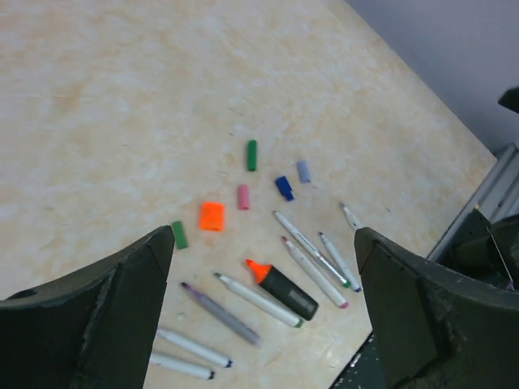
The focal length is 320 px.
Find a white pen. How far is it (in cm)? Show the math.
Position in the image: (314, 273)
Edge pixels: (282, 238), (345, 307)
Apparent size = √((345 − 282)² + (307 − 238)²) = 93 px
Actual size ≈ 11.2 cm
Depth = focal length × actual size / apparent size = 320 × 11.2 / 93 = 38.5 cm
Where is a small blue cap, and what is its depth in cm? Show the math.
Position in the image: (281, 182)
Edge pixels: (279, 177), (290, 200)
Apparent size = √((290 − 279)² + (200 − 177)²) = 25 px
Actual size ≈ 3.4 cm
Depth = focal length × actual size / apparent size = 320 × 3.4 / 25 = 43.5 cm
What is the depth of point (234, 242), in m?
0.37
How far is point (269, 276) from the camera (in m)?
0.35
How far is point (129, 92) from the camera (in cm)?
40.4
